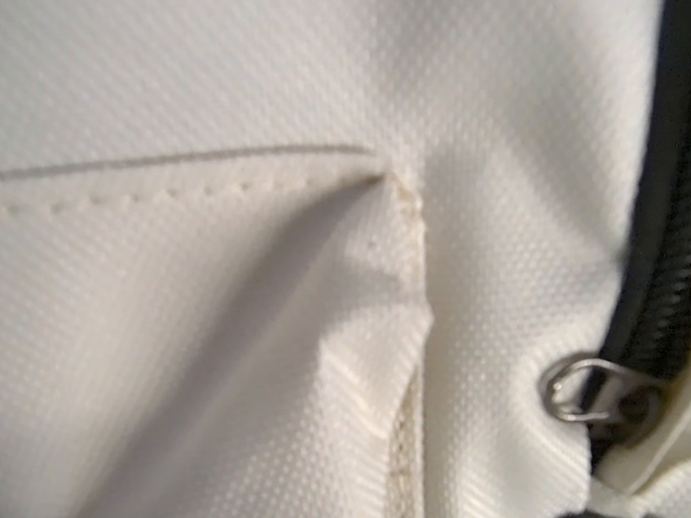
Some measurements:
Q: What is the distance between the camera and point (504, 464)?
A. 7.9 cm
B. 5.1 cm
A: A
Q: camera to point (33, 345) distance pls
A. 13.6 cm
B. 9.5 cm
C. 6.6 cm
D. 19.6 cm
A: C
Q: Find the distance between point (67, 242) and the camera.
A. 3.6 cm
B. 11.5 cm
C. 20.6 cm
D. 6.4 cm
A: D
Q: From where this photo was taken, how far away is point (155, 399)?
A. 7.1 cm
B. 11.2 cm
A: A
Q: Would you say point (594, 483) sits under 4 cm away from the camera?
A. Yes
B. No
A: B
Q: So how far away from us is point (656, 299) in this picture?
A. 14.4 cm
B. 7.5 cm
C. 3.9 cm
A: B
